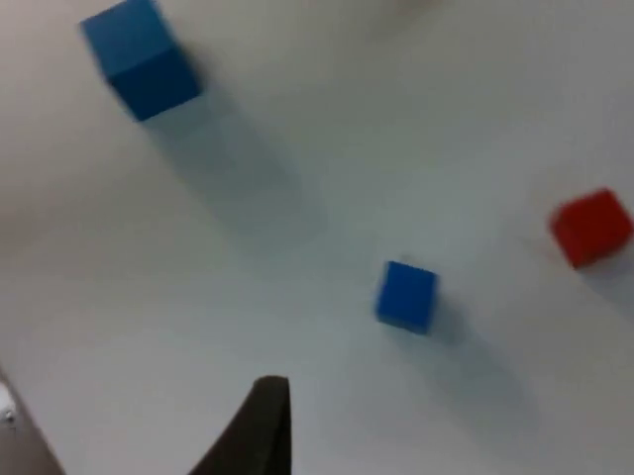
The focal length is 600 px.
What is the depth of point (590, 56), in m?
0.393
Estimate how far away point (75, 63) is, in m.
0.423
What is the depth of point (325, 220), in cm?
37.0
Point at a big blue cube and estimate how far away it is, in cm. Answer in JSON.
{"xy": [142, 58], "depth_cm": 35.6}
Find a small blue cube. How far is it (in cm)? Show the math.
Pixel: (406, 295)
Edge pixels: (379, 290), (435, 305)
Size in the image = sqrt((435 - 379)**2 + (305 - 290)**2) = 58 px
True size ~ 3.0 cm
Depth = focal length * true size / size in the image = 600 * 3.0 / 58 = 31.0 cm
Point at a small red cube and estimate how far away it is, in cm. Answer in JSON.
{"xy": [591, 226], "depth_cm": 32.6}
